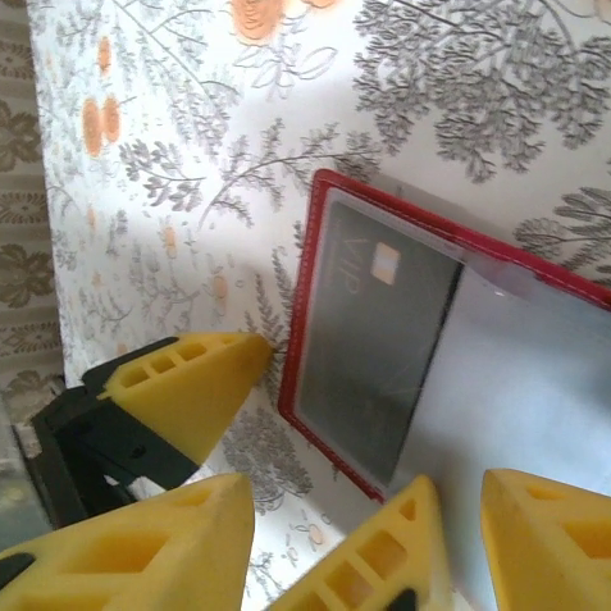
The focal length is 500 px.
gripper tip distance to the wallet at (450, 355): 6 cm
